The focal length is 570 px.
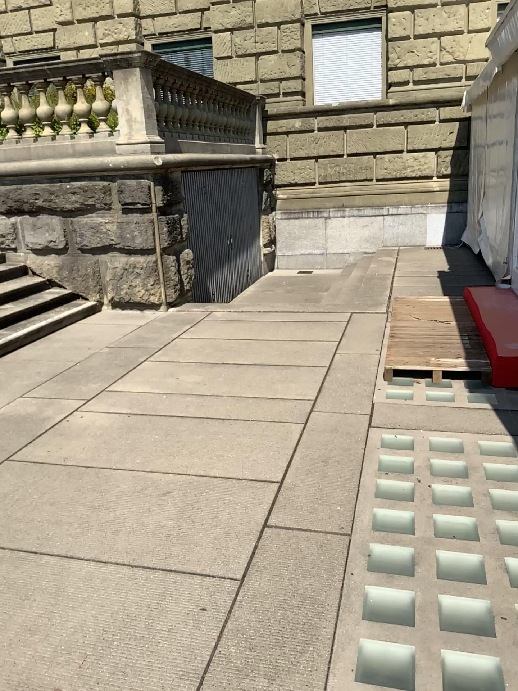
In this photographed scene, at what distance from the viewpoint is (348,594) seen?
2182 mm

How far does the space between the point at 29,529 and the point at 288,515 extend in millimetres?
1210

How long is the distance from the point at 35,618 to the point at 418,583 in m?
1.45

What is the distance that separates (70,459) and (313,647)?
193cm

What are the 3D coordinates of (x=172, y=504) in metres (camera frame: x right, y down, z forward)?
(-0.42, 0.81, 2.80)

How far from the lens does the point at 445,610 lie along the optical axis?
6.82 ft

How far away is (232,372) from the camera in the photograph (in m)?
4.69

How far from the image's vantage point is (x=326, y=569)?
231cm

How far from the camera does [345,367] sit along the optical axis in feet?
15.3

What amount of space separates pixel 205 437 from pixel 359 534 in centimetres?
128

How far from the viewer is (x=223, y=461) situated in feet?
10.5

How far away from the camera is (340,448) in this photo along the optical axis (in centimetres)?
331

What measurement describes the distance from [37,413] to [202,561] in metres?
2.25

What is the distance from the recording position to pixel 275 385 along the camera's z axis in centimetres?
431

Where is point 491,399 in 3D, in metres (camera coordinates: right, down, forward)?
(1.60, 0.42, 3.94)

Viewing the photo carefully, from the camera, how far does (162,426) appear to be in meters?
3.71

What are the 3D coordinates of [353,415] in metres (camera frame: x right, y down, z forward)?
(0.62, 0.51, 3.73)

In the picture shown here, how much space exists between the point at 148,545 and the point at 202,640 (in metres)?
0.60
